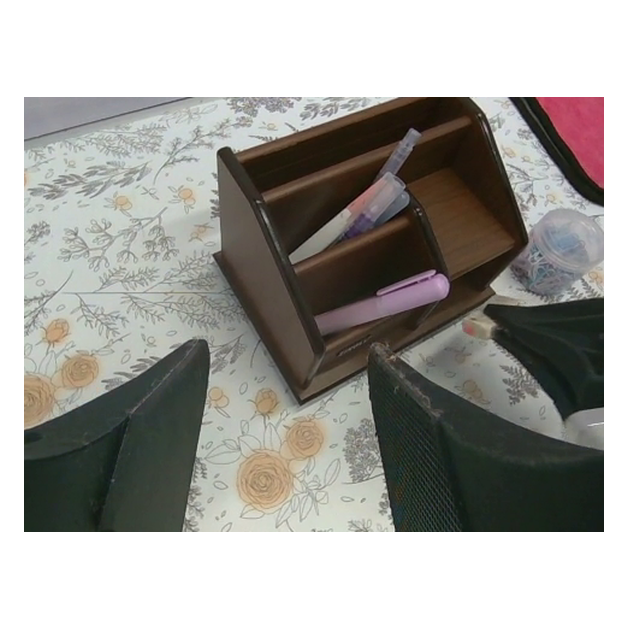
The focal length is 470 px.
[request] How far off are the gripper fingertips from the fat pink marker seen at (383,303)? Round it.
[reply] 18 cm
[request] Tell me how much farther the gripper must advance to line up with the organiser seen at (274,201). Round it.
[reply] 14 cm
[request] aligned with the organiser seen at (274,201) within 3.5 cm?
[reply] Nope
